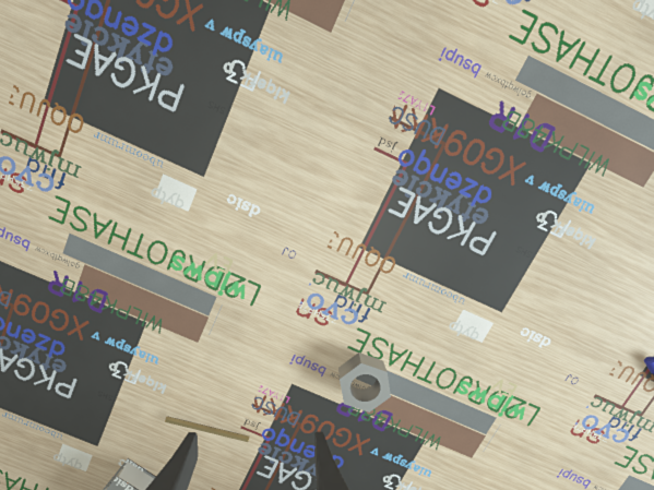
The side of the gripper that the nut is on is the right.
The side of the gripper that the driver bit is on is the left.
The side of the gripper that the point at (7, 136) is on is the left.
The side of the gripper that the point at (67, 178) is on is the left.
The side of the gripper that the point at (534, 170) is on is the right.
In the wrist camera image, pointing straight at the point at (67, 178) requires the gripper to move up.
The along-axis distance from the fingertips to the driver bit works out to 19 cm.
Measured along the approach axis, the fingertips are short of the nut by 18 cm.
